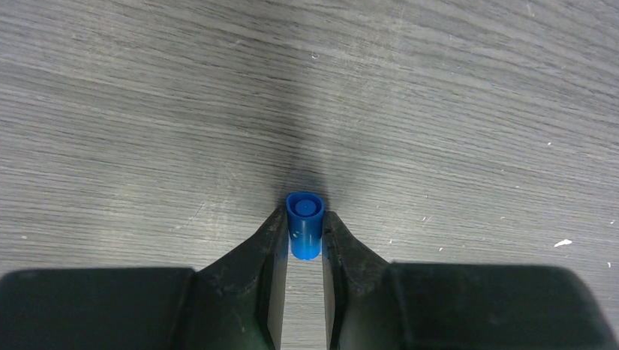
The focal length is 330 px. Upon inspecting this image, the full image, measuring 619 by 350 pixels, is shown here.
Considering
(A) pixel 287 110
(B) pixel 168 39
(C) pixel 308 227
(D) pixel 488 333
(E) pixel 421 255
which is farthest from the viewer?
(E) pixel 421 255

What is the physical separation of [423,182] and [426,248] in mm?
56

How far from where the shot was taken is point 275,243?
0.332 ft

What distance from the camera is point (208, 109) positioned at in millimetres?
110

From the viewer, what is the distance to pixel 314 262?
0.592 ft

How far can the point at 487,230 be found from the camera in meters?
0.180

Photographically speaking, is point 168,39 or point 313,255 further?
point 313,255

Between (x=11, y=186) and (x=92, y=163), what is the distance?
0.034 metres

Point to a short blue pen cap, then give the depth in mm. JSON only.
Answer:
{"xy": [303, 225], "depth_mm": 134}

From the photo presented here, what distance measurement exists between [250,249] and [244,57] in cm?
5.8

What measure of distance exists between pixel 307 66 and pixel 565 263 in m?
0.231

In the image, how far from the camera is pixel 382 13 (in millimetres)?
96

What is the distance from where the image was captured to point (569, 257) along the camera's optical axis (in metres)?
0.214

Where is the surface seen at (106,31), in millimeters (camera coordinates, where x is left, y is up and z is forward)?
(57, 40, 90)

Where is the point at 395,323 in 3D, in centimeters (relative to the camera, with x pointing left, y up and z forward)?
(-1.0, -1.7, 3.7)

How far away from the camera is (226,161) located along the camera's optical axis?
0.126 metres

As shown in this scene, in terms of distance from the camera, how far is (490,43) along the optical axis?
0.106 meters

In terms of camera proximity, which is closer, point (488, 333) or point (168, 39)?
point (488, 333)
